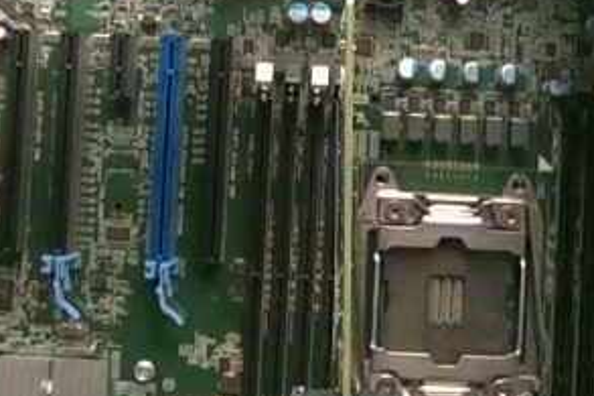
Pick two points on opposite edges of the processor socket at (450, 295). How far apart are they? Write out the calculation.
True size ~ 6.4 cm
Opposite edges: (370, 301), (526, 291)
Size in pixels = sqrt((526 - 370)**2 + (301 - 291)**2) = 156 px
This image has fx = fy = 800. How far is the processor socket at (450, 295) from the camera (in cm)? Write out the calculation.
Distance from the camera = focal length * true size / size in pixels = 800 * 6.4 / 156 = 32.8 cm
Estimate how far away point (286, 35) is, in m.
0.333
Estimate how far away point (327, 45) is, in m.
0.332
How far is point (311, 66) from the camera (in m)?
0.331
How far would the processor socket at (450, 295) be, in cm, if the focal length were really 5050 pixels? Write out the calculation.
Distance from the camera = focal length * true size / size in pixels = 5050 * 6.4 / 156 = 207.2 cm
